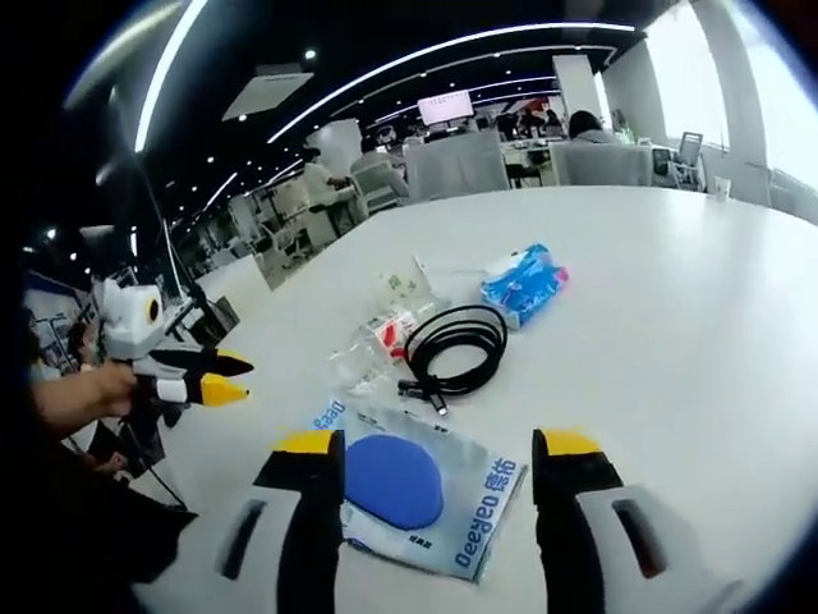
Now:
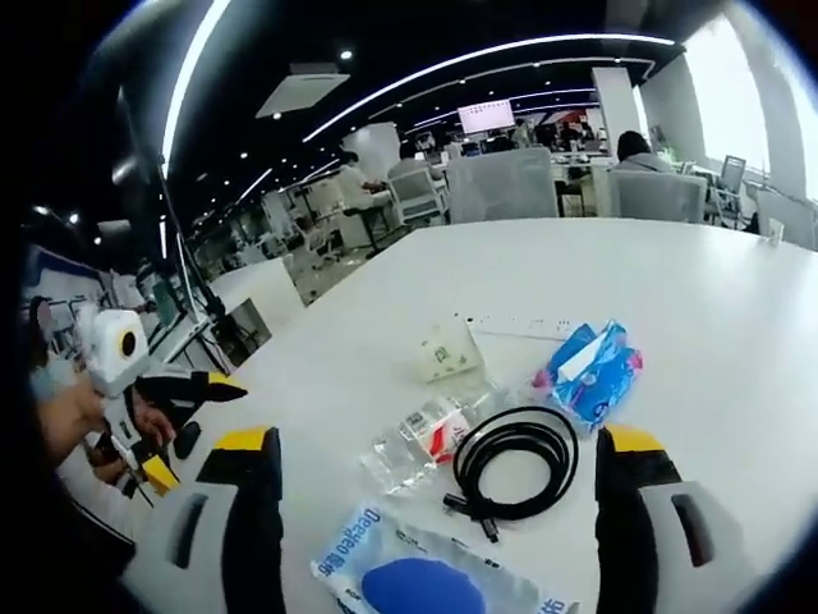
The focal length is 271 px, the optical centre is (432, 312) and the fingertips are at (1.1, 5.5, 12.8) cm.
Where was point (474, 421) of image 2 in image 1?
[421, 319]
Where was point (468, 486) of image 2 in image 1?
[418, 371]
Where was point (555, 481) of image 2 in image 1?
[491, 360]
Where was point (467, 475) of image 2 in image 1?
[417, 362]
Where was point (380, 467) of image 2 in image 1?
[343, 369]
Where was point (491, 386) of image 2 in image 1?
[435, 297]
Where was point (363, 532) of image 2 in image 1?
[331, 422]
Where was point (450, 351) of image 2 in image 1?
[401, 278]
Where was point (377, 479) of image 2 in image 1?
[342, 378]
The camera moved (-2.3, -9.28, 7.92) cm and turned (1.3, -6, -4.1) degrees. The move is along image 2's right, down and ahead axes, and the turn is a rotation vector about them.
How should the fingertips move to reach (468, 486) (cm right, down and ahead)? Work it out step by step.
Same point in image 1: (418, 371)
Lens distortion: too large to triangulate
Depth ≈ 21.2 cm
Right of the camera ≈ 3.3 cm
Down from the camera ≈ 16.1 cm
Offset = (right, down, depth) − fingertips = (3.3, 16.1, 21.2) − (1.1, 5.5, 12.8) = (2.2, 10.6, 8.4) cm
Would the fingertips close on that exact spot? no
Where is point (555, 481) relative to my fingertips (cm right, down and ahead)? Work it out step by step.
Same point in image 1: (491, 360)
Lens distortion: too large to triangulate
Depth ≈ 18.9 cm
Right of the camera ≈ 10.9 cm
Down from the camera ≈ 15.1 cm
Offset = (right, down, depth) − fingertips = (10.9, 15.1, 18.9) − (1.1, 5.5, 12.8) = (9.8, 9.6, 6.1) cm
Would the fingertips close on that exact spot? no
